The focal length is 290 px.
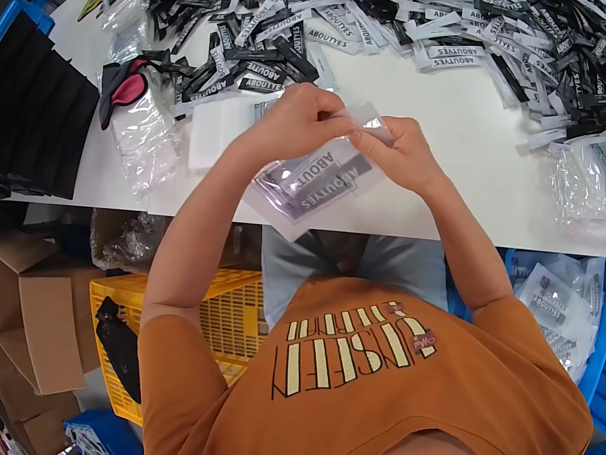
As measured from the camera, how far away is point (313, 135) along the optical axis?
10.42 inches

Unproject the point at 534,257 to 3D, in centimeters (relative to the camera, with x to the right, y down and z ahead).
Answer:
(52.9, 6.7, 51.5)

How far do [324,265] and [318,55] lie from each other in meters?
0.434

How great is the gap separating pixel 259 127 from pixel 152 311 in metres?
0.209

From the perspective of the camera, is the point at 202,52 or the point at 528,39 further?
the point at 202,52

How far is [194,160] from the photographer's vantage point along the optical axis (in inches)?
19.41

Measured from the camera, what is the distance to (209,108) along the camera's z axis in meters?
0.484

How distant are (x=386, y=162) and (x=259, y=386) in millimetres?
247

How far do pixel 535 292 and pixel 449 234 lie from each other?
0.385 meters

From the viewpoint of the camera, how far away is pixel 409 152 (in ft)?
0.926

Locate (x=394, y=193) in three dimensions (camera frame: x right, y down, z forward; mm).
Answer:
(136, -51, 418)

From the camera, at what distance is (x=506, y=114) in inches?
15.63

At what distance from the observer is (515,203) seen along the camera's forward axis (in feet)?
1.281

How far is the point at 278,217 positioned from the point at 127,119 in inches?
14.96

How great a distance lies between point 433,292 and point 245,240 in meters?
0.828

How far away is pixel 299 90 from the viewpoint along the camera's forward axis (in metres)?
0.258

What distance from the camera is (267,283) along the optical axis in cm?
65.3

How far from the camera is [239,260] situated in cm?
120.2

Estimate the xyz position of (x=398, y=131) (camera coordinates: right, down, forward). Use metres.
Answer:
(0.096, -0.101, 0.280)
